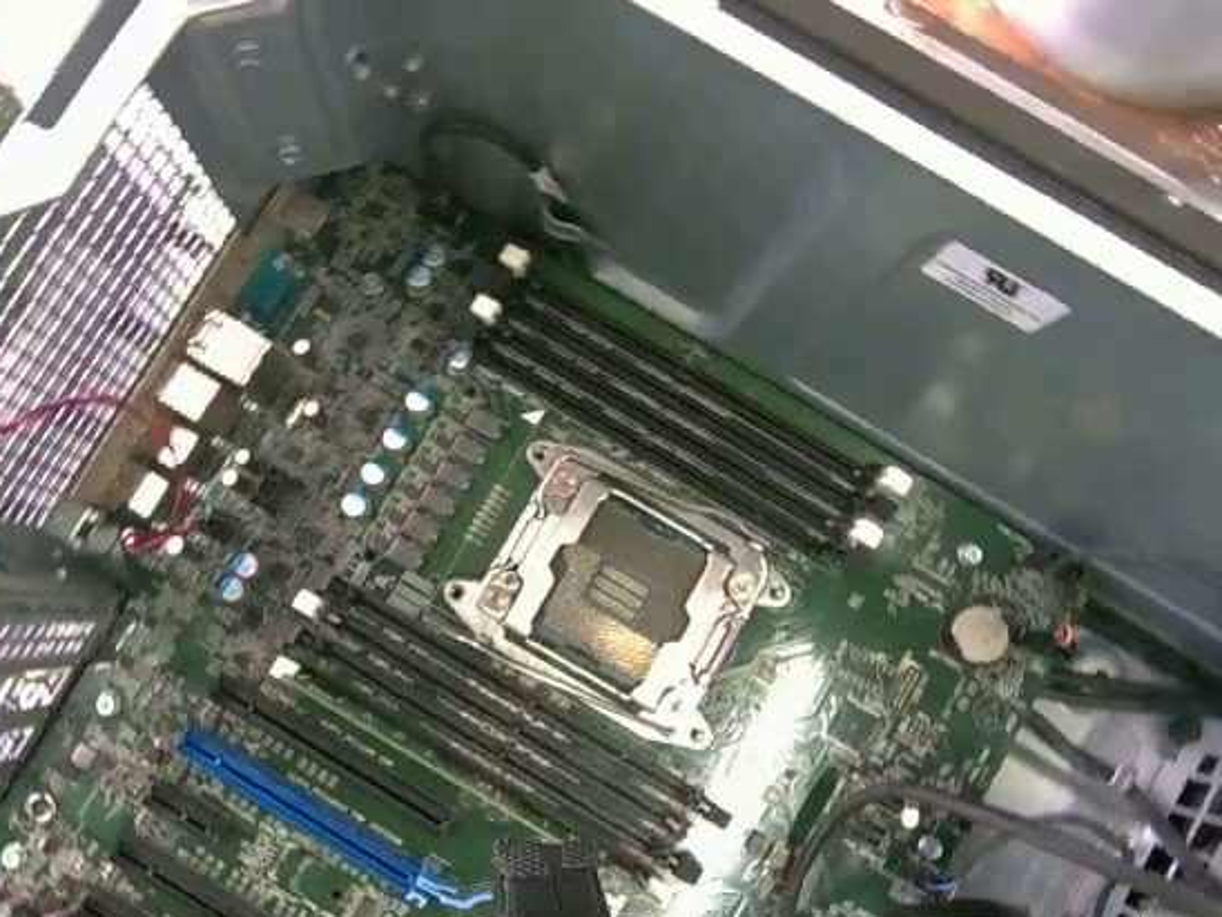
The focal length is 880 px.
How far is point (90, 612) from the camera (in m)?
0.280
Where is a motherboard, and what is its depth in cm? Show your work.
Position in the image: (520, 570)
Edge pixels: (111, 565), (775, 898)
Apparent size = √((775 - 111)² + (898 - 565)²) = 743 px
Real size ≈ 25.2 cm
Distance from the camera = focal length · real size / apparent size = 880 · 25.2 / 743 = 29.8 cm
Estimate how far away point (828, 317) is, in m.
0.253
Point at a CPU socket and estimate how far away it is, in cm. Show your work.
Position in the image: (621, 592)
Edge pixels: (510, 531), (726, 653)
Apparent size = √((726 - 510)² + (653 - 531)²) = 248 px
Real size ≈ 8.4 cm
Distance from the camera = focal length · real size / apparent size = 880 · 8.4 / 248 = 29.8 cm
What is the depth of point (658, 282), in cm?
29.6
